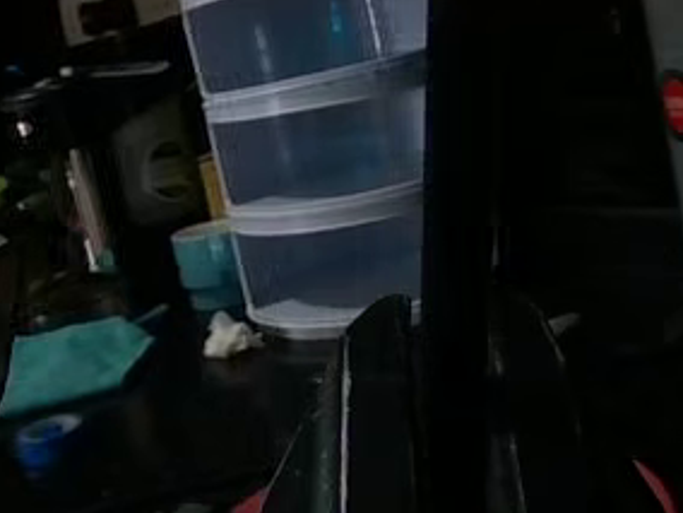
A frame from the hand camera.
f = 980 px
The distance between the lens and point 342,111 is seventy-five centimetres.
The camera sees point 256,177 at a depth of seventy-nine centimetres.
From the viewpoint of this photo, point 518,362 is eight centimetres away.
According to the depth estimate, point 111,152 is ninety-five centimetres from the camera.
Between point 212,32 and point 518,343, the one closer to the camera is point 518,343.
